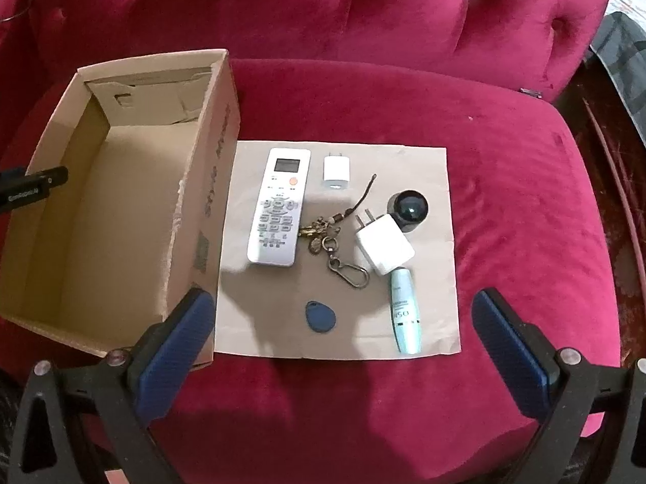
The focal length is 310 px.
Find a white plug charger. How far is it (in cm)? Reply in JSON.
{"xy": [385, 243], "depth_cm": 30.6}
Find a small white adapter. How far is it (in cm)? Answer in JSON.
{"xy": [337, 173], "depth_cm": 33.2}
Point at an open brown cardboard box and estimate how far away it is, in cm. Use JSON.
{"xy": [113, 213], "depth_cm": 30.3}
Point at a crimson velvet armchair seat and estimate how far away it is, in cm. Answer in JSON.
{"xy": [503, 162], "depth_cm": 39.7}
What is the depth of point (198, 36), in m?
0.416
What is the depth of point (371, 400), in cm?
25.9
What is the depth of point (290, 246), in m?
0.296
